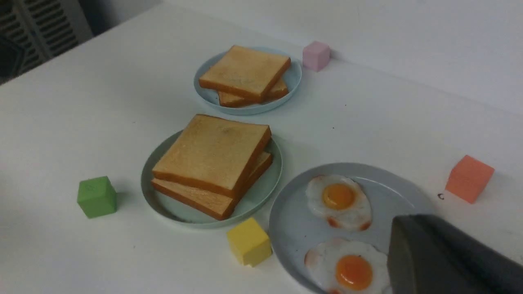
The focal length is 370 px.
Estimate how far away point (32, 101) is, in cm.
67.0
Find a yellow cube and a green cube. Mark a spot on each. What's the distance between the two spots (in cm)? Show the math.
Yellow cube: at (249, 242), depth ≈ 38.5 cm
Green cube: at (97, 193), depth ≈ 45.1 cm
Gap across the image ≈ 19.4 cm
Depth gap = 45.1 - 38.5 = 6.6 cm
Distance = √(gap across the image² + depth gap²) = √(19.4² + 6.6²) = 20.5 cm
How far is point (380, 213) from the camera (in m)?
0.435
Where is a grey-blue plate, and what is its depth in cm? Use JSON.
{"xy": [207, 94], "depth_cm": 62.3}
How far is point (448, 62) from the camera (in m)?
0.555
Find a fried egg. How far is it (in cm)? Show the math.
Position in the image: (338, 202)
Edges: (307, 202), (369, 202)
Span in pixels = 369 - 307 = 62 px
Real span ≈ 7.3 cm
Depth = focal length × real span / span in pixels = 370 × 7.3 / 62 = 43.6 cm
